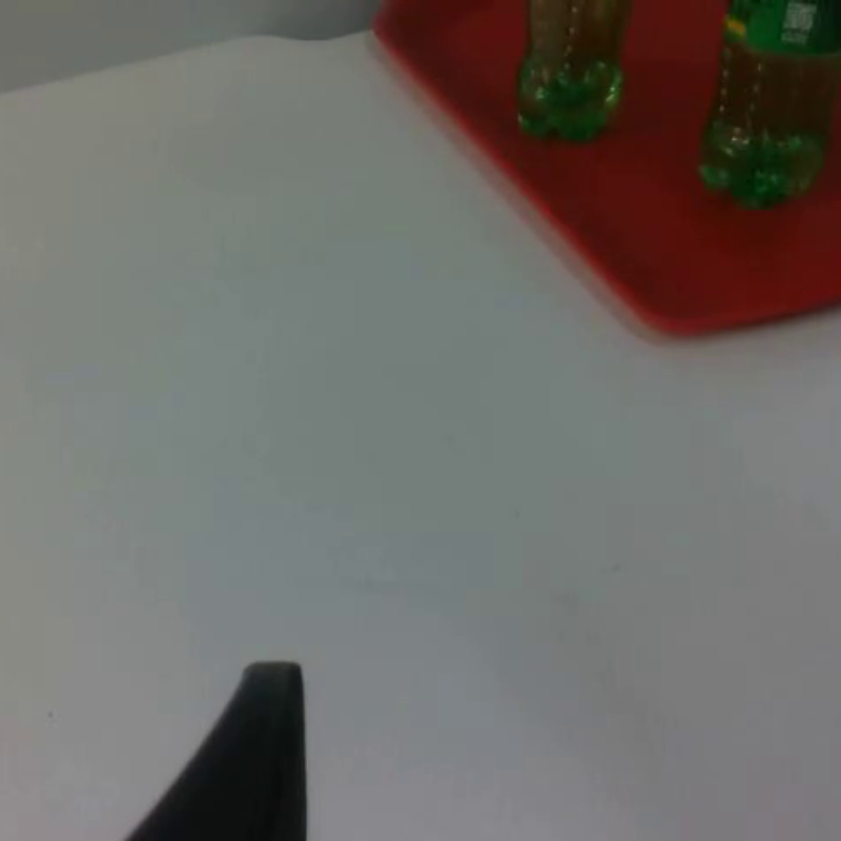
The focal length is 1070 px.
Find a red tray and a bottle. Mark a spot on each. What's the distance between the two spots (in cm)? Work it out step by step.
Red tray: pixel (701, 263), depth: about 56.8 cm
Bottle: pixel (787, 48), depth: about 52.2 cm
Gap across the image: about 9.9 cm
Depth gap = 56.8 - 52.2 = 4.6 cm
Straight-line distance = sqrt(gap across the image^2 + depth gap^2) = sqrt(9.9^2 + 4.6^2) = 10.9 cm
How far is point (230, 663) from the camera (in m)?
0.438
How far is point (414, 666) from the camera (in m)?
0.432
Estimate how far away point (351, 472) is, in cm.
49.6
